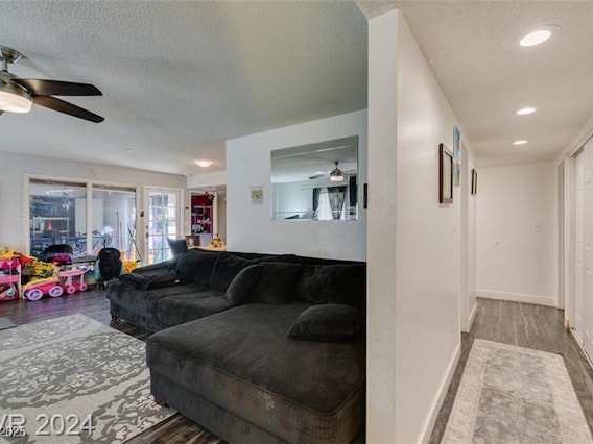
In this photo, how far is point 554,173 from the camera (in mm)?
4442

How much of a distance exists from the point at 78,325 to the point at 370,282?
3.88 m

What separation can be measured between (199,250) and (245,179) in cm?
122

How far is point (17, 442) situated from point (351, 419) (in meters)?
1.93

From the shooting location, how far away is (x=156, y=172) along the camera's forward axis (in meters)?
7.04

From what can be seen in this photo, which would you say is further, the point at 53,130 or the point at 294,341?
the point at 53,130

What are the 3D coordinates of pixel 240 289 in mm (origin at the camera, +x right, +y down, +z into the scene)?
(-537, 652, 2897)

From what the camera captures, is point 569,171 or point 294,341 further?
point 569,171

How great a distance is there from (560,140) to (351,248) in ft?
8.83

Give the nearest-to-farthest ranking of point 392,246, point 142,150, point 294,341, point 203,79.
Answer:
point 392,246 < point 294,341 < point 203,79 < point 142,150

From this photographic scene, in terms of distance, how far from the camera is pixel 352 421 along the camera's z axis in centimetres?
140

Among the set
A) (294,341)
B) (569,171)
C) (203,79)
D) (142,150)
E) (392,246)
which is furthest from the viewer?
(142,150)

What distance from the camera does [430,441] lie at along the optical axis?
1774 millimetres

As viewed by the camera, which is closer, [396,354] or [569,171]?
[396,354]

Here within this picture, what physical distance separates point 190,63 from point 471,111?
230 centimetres

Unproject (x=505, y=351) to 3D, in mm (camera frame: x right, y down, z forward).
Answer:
(2072, 1286, 2902)

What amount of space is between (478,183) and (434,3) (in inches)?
180

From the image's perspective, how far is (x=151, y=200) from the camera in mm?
7215

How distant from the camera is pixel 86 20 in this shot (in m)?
1.71

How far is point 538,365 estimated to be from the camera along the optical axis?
2.62 meters

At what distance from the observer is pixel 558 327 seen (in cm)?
355

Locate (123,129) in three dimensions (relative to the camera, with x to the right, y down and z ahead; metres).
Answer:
(-2.18, -1.17, 3.82)

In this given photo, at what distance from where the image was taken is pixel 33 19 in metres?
1.71
